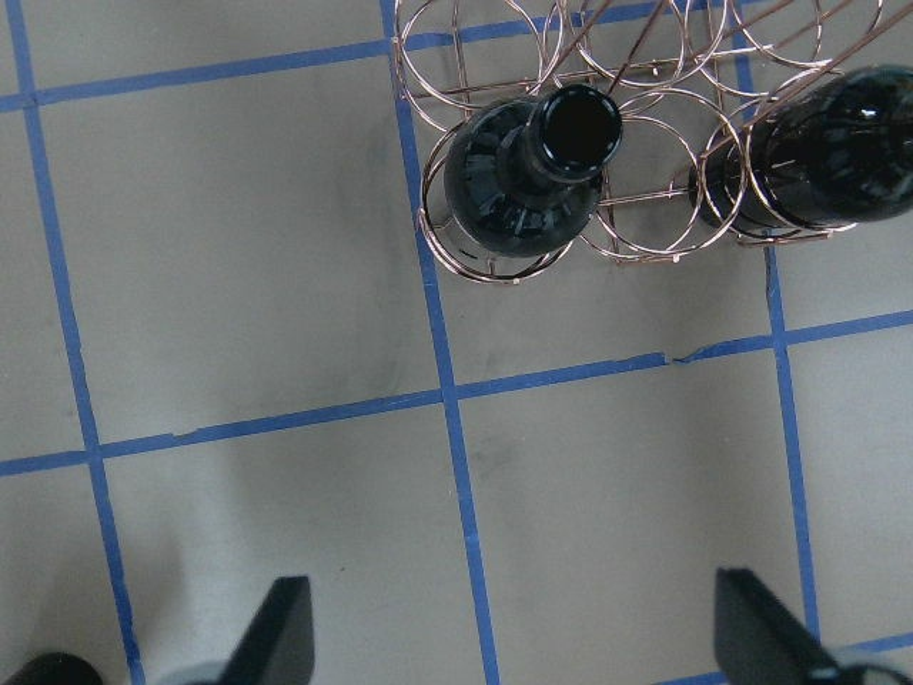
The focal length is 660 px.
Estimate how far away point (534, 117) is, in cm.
20.1
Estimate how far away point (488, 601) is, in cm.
47.0
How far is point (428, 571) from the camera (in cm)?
46.6
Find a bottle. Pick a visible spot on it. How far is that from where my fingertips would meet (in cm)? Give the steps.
Where the fingertips would meet: pixel (509, 586), depth ≈ 16.0 cm
Bottle: pixel (559, 139), depth ≈ 19.9 cm
Forward = object depth − fingertip depth = 19.9 − 16.0 = 3.9 cm
Right of the fingertips ≈ 1.8 cm
Down from the fingertips ≈ -12.0 cm
Distance = √(forward² + right² + down²) = √(3.9² + 1.8² + (-12.0)²) = 12.7 cm
